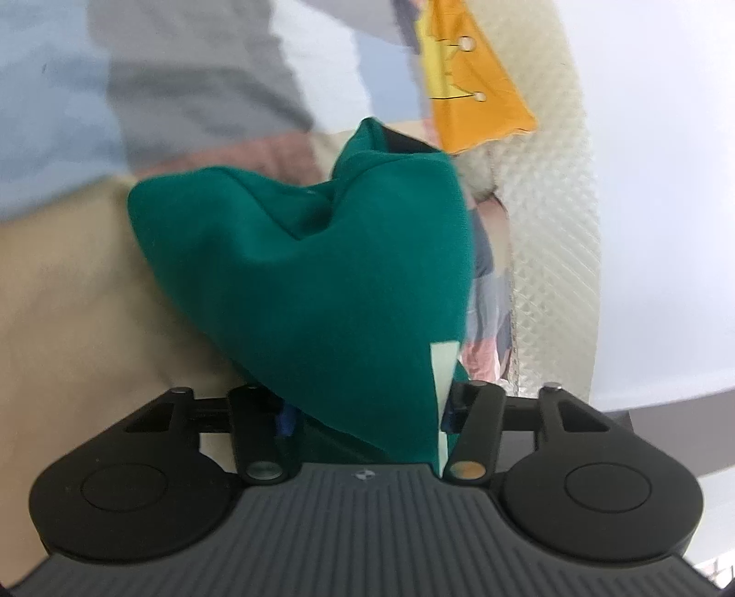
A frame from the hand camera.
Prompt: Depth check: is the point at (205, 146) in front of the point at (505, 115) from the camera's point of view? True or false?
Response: True.

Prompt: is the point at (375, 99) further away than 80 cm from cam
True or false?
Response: False.

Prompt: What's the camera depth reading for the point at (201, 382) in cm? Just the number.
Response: 17.4

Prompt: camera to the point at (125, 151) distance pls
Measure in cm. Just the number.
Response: 13.5

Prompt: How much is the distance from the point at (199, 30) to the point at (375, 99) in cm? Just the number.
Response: 34.1

